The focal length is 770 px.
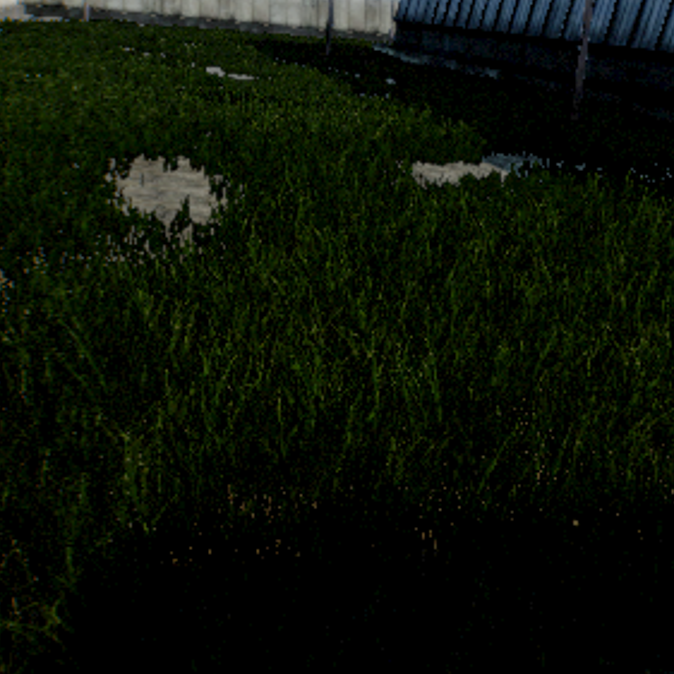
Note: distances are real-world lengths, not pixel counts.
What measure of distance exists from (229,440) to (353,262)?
2720mm

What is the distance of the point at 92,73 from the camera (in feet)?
65.6

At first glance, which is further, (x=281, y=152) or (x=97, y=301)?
(x=281, y=152)

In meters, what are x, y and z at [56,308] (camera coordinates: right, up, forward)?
(-1.78, 0.22, 5.56)

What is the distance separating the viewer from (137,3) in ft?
182

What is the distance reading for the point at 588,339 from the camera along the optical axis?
5.34 meters

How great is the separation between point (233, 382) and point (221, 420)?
19.1 inches

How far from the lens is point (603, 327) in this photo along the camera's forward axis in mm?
5493

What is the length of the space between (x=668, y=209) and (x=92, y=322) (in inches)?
289

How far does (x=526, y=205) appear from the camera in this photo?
31.5 ft

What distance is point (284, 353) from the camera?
488 cm

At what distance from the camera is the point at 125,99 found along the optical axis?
1574 centimetres

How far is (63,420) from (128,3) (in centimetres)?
5758

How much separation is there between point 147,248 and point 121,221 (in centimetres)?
42

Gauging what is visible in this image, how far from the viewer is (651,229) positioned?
28.5 ft

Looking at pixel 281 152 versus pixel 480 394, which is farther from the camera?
pixel 281 152

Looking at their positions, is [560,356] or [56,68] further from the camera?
[56,68]

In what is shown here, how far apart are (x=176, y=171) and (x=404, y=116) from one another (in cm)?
625

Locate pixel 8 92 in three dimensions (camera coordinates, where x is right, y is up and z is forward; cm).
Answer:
(-646, 504, 1684)

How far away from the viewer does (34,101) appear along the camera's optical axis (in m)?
15.5

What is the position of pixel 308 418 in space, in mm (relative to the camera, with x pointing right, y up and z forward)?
(-119, -429, 4337)

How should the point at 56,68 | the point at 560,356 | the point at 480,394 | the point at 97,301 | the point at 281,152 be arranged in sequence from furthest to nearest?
1. the point at 56,68
2. the point at 281,152
3. the point at 97,301
4. the point at 560,356
5. the point at 480,394

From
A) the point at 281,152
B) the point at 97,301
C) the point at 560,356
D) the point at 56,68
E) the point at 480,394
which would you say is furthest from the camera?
the point at 56,68
